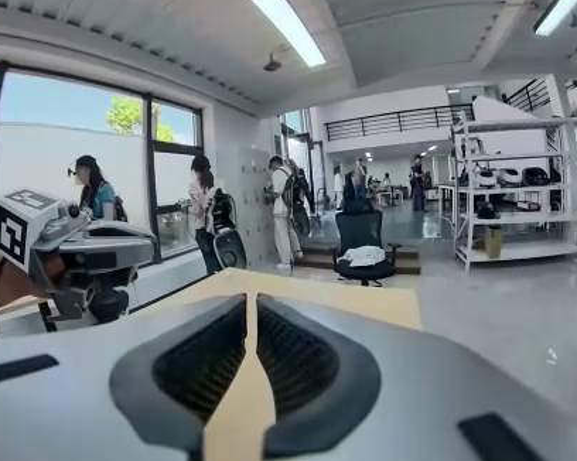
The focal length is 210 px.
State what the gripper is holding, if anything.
The gripper is not holding anything between its fingers.
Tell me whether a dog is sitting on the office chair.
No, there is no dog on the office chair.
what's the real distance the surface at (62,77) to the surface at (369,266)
3.4m
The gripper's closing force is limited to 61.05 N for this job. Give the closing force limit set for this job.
61.05 N
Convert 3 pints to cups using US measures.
Three US pints equal 6 US cups.
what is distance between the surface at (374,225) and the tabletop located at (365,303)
1.6m
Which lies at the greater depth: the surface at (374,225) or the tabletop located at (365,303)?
the surface at (374,225)
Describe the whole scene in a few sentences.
A gripper with dark, ribbed fingers faces a light tan surface in a bright indoor workspace with white walls. Several people wearing backpacks or carrying gear stand near the windows and lockers on the left, and a black office chair sits beyond the table. White shelves stand on the right, with more people and an upper railing in the background.
